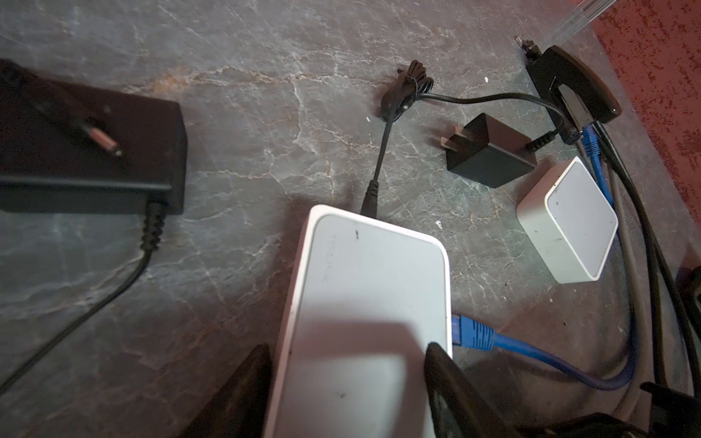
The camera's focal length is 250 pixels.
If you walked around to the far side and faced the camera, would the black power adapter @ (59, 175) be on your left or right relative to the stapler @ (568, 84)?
right
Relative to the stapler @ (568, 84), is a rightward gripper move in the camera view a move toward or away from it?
toward
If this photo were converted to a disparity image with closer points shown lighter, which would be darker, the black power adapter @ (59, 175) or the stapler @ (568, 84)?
the stapler
